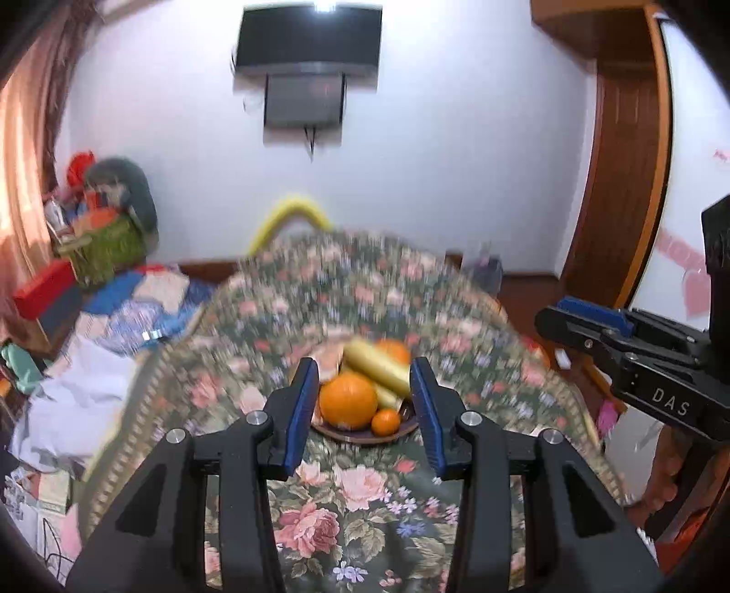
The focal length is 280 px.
Does this frame include the plate? Yes.
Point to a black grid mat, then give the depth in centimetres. No black grid mat in view, so I can't say.
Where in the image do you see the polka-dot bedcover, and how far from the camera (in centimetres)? I don't see the polka-dot bedcover anywhere in the frame.
